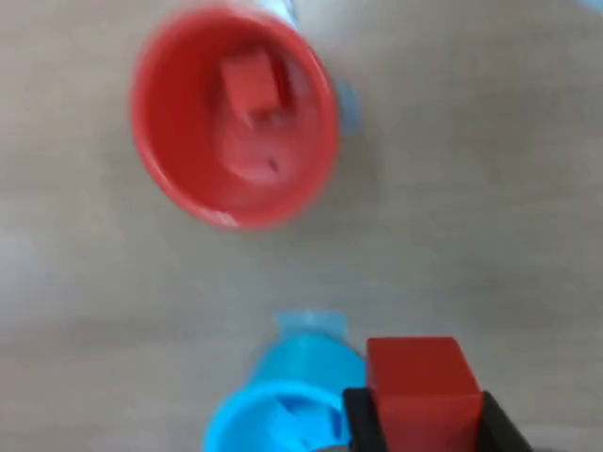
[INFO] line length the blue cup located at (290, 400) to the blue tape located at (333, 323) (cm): 5.9
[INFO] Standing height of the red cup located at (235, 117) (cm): 8.0
